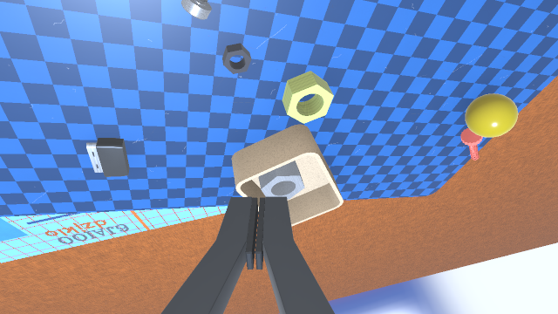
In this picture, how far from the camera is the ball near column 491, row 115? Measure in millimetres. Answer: ~261mm
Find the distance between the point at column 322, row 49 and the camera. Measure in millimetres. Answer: ~211mm
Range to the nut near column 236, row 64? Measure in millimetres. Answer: ~202mm
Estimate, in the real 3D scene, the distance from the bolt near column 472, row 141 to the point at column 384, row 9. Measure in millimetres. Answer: ~190mm
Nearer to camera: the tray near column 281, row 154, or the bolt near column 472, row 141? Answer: the tray
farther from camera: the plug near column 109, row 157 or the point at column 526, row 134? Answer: the point at column 526, row 134
